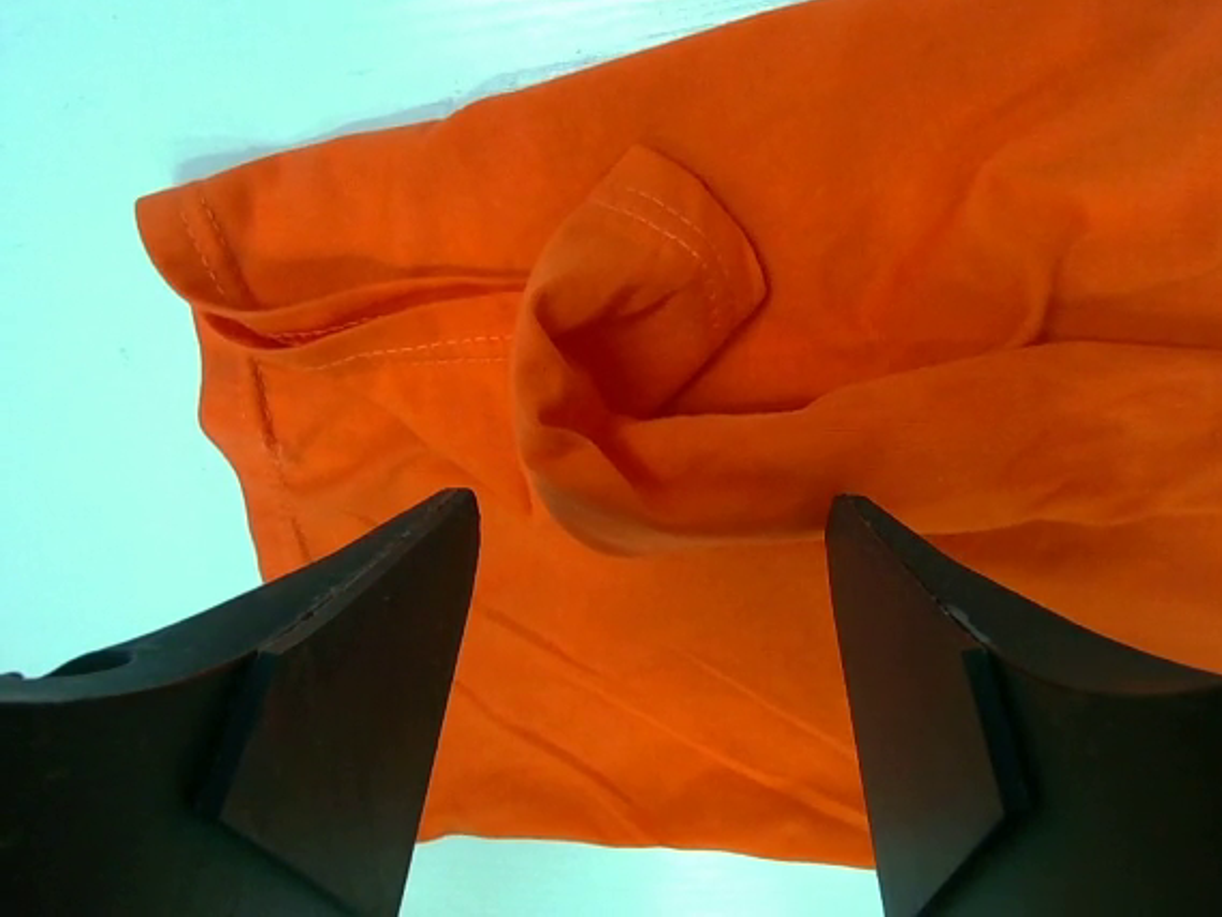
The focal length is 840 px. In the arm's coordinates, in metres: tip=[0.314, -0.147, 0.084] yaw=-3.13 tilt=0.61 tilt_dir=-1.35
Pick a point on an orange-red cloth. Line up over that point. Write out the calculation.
Orange-red cloth: pixel (991, 245)
Going straight down, the gripper lands at: (683, 435)
Error right in the picture ≈ 0.066 m
Error up in the picture ≈ 0.043 m
Picture right, in the arm's axes = (cos(yaw), sin(yaw)) = (cos(-3.13), sin(-3.13)) = (-1.000, -0.012)
Picture up, in the arm's axes = (-sin(yaw), cos(yaw)) = (0.012, -1.000)
Move = error right × picture right + error up × picture up = 0.066 × (-1.000, -0.012) + 0.043 × (0.012, -1.000) = (-0.065, -0.044) m
Target = tip + move = (0.314, -0.147) + (-0.065, -0.044) = (0.249, -0.191) m
Length of the move = √((-0.065)² + (-0.044)²) = 0.078 m
Already lined up (within 0.02 m)? 0.078 ≥ 0.02, so no
